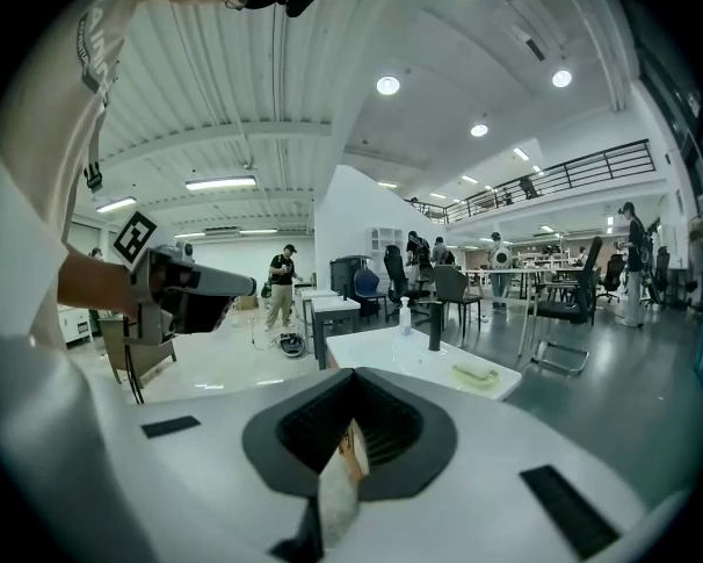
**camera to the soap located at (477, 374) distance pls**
0.38 metres

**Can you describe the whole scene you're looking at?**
You are in a large, bright indoor workspace with white walls, ceiling lights and an upper level with a dark railing. Several people are standing around among tables and chairs, and a white table with a few items on it is just ahead. On the left, a person's arm is next to a grey and black device with a square black-and-white marker.

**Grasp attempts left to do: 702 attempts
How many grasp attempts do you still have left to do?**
You have 702 grasp attempts left to do.

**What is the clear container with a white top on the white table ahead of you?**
It looks like a pump bottle.

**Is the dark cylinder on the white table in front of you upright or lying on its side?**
The dark cylinder is standing upright.

